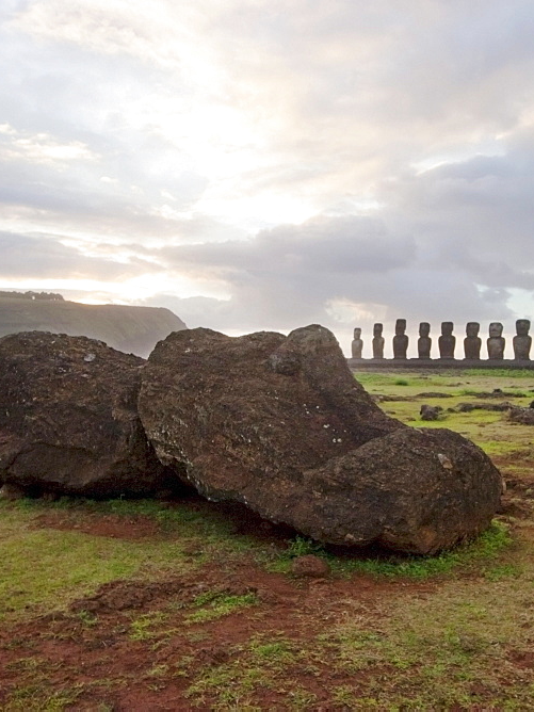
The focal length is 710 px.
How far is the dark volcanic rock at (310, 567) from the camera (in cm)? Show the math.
Edges: (291, 566), (330, 568)
Actual span ≈ 24.4 cm
Apparent span = sqrt((330 - 291)^2 + (568 - 566)^2) = 39 px
Depth = focal length * actual span / apparent span = 710 * 24.4 / 39 = 444.2 cm
